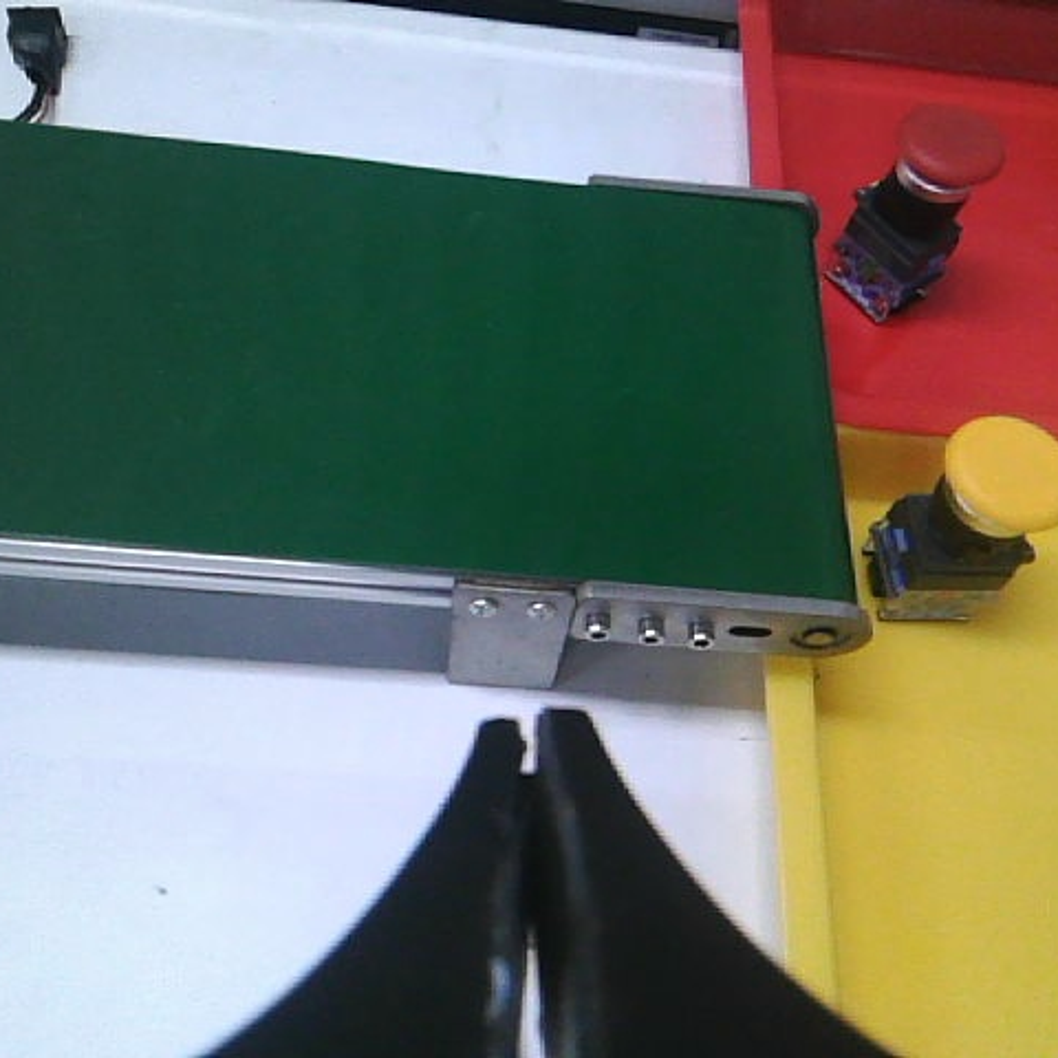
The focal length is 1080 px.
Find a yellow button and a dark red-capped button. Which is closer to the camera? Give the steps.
Yellow button: at (1012, 479), depth ≈ 30.7 cm
Dark red-capped button: at (948, 144), depth ≈ 37.7 cm
Depths: 30.7 < 37.7
Answer: yellow button
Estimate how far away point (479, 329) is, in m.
0.325
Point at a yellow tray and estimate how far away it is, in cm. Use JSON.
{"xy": [1012, 787], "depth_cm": 33.9}
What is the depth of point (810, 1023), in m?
0.063
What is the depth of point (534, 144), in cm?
47.1
